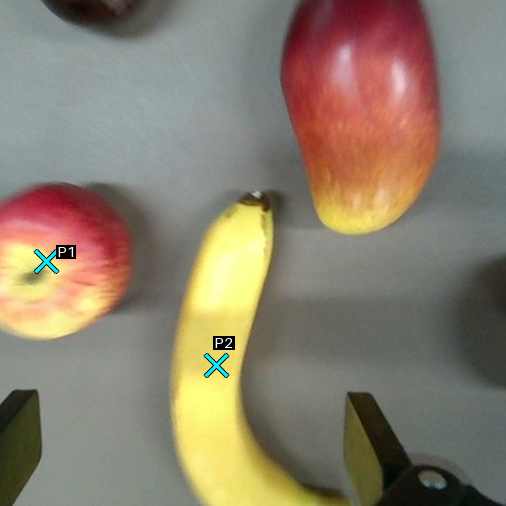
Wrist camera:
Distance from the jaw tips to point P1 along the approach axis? about 2.5 inches
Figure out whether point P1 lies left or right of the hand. left
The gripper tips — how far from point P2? about 3.7 inches
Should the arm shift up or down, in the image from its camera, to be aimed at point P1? up
